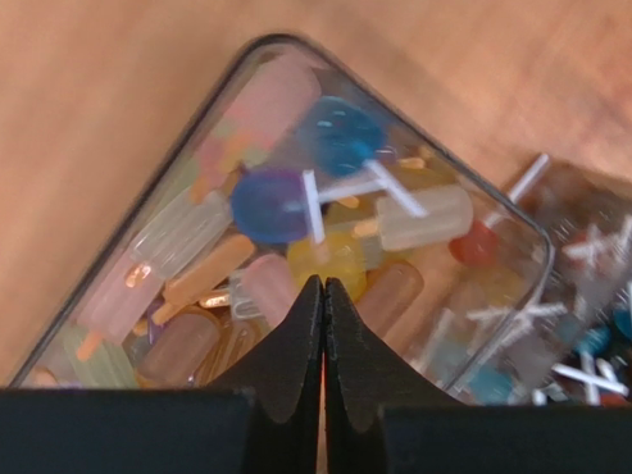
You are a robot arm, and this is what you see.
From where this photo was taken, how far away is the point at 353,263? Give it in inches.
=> Maybe 6.9 inches.
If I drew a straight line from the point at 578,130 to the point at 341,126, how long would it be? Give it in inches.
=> I get 2.9 inches.
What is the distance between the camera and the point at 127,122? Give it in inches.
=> 6.4 inches or so.
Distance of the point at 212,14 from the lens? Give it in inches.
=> Approximately 6.1 inches.
